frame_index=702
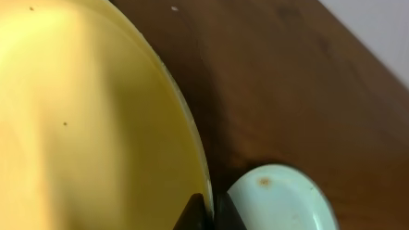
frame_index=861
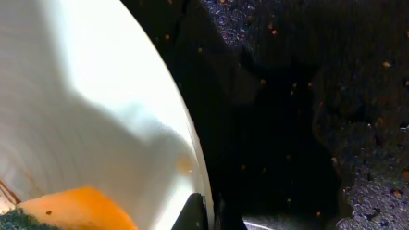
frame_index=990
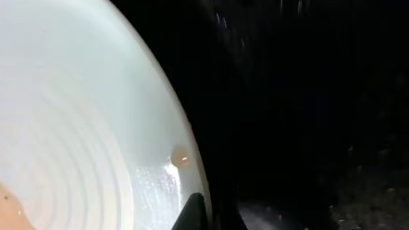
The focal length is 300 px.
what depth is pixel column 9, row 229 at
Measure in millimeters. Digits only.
131

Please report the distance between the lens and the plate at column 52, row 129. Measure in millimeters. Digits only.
117

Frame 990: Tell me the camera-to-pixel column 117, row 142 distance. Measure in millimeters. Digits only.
110

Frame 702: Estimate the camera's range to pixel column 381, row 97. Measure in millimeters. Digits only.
523

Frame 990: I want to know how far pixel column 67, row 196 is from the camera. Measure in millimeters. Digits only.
121

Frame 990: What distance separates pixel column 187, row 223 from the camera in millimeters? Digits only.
74

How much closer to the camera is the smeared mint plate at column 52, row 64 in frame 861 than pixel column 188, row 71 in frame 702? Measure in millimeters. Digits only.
232

